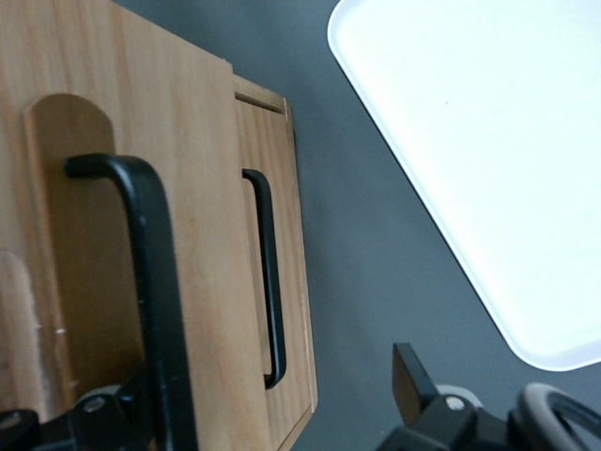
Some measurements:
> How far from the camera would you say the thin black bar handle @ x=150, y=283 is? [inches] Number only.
4.4
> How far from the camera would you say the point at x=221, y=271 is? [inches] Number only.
8.2
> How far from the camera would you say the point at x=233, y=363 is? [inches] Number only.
8.1
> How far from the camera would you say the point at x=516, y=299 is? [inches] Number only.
12.5
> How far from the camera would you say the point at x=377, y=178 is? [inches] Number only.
14.1
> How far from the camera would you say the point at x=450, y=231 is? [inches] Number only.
13.1
